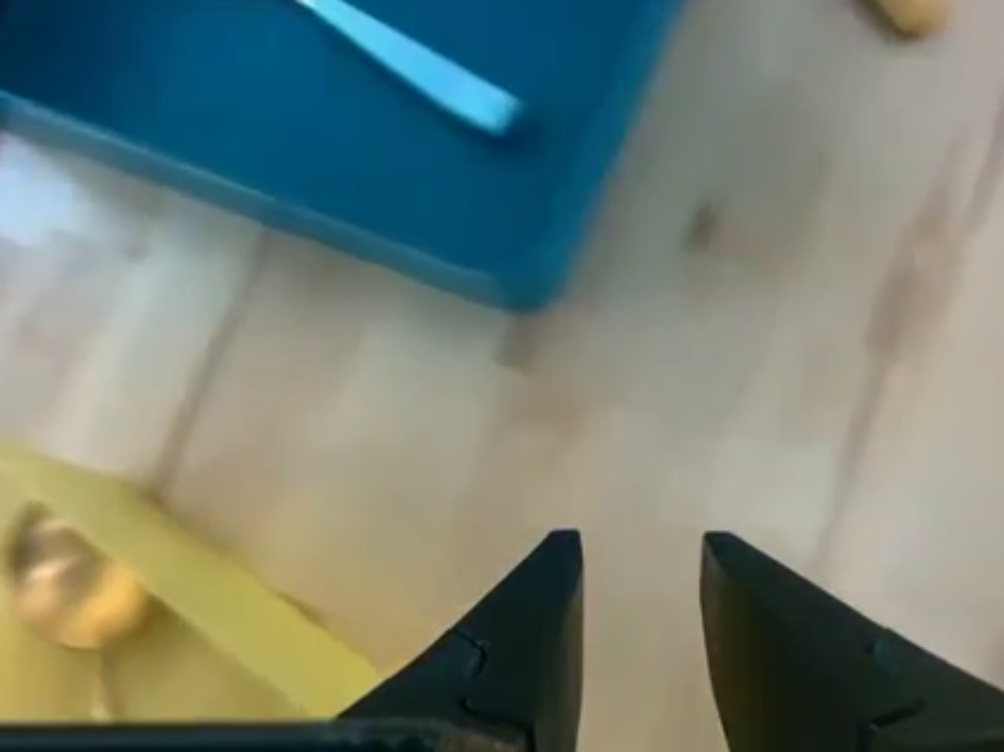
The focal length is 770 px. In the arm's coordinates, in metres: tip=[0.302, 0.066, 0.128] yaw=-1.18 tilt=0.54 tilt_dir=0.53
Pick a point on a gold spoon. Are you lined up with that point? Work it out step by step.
Gold spoon: at (82, 600)
Going straight down, the gripper lands at: (642, 567)
Offset right in the picture ~ -0.166 m
Offset up in the picture ~ -0.011 m
Picture right, in the arm's axes = (cos(yaw), sin(yaw)) = (cos(-1.18), sin(-1.18)) = (0.381, -0.925)
Picture up, in the arm's axes = (-sin(yaw), cos(yaw)) = (0.925, 0.381)
Move = offset right * picture right + offset up * picture up = -0.166 * (0.381, -0.925) + (-0.011) * (0.925, 0.381) = (-0.073, 0.149) m
Target = tip + move = (0.302, 0.066) + (-0.073, 0.149) = (0.229, 0.215) m
Length of the move = sqrt((-0.073)**2 + 0.149**2) = 0.166 m
Lined up (within 0.02 m)? 0.166 >= 0.02, so no
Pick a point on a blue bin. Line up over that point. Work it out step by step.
Blue bin: at (198, 86)
Going straight down, the gripper lands at: (642, 567)
Offset right in the picture ~ -0.156 m
Offset up in the picture ~ 0.169 m
Picture right, in the arm's axes = (cos(yaw), sin(yaw)) = (cos(-1.18), sin(-1.18)) = (0.381, -0.925)
Picture up, in the arm's axes = (-sin(yaw), cos(yaw)) = (0.925, 0.381)
Move = offset right * picture right + offset up * picture up = -0.156 * (0.381, -0.925) + 0.169 * (0.925, 0.381) = (0.097, 0.209) m
Target = tip + move = (0.302, 0.066) + (0.097, 0.209) = (0.399, 0.275) m
Length of the move = sqrt(0.097**2 + 0.209**2) = 0.230 m
Lined up to begin with (within 0.02 m)? 0.230 >= 0.02, so no
